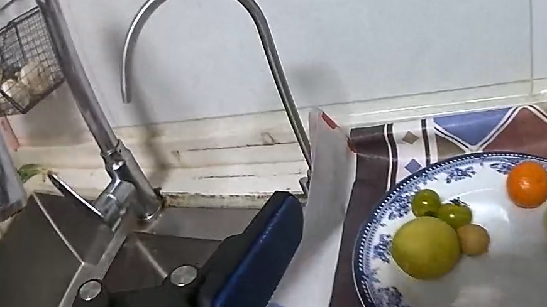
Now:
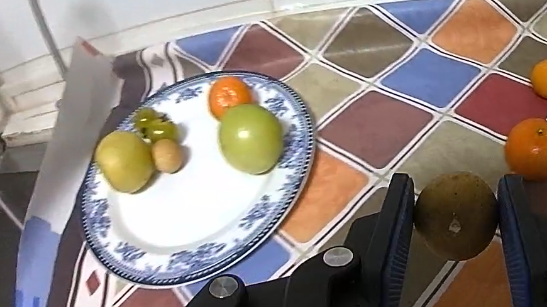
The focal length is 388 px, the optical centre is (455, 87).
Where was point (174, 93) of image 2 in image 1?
[441, 173]
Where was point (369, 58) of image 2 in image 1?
out of view
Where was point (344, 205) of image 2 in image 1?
out of view
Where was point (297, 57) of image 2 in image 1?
out of view
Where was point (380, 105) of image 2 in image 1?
out of view
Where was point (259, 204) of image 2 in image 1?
out of view
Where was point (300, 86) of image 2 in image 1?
out of view
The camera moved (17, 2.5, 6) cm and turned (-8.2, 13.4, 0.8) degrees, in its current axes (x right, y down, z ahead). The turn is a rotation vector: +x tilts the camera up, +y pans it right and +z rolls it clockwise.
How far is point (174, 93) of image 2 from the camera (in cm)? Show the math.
Match in image 1: (441, 173)
Lens distortion: too large to triangulate
Depth ≈ 29.8 cm
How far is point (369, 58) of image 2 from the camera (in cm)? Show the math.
Match in image 1: out of view, so can't triangulate
Depth ≈ 36.1 cm
